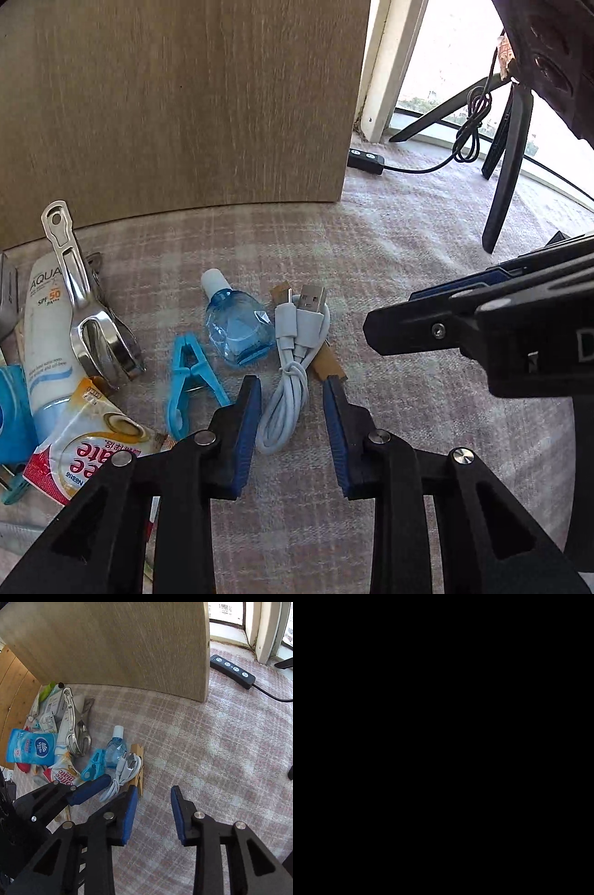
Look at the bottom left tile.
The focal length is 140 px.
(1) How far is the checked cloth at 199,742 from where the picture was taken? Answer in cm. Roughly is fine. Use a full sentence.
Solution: In this image, the depth of the checked cloth at 199,742 is roughly 14 cm.
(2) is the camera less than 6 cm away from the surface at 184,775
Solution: no
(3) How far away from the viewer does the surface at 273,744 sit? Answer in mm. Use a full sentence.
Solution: From where the picture was taken, the surface at 273,744 is about 109 mm away.
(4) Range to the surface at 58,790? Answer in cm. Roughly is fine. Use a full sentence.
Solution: In camera coordinates, the surface at 58,790 has a depth of 13 cm.
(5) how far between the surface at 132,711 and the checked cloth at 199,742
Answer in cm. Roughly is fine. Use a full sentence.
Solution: distance from the surface at 132,711 to the checked cloth at 199,742 is roughly 10 cm
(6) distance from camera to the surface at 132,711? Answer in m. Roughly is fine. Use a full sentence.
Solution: The surface at 132,711 appears at a camera distance of 0.19 m.
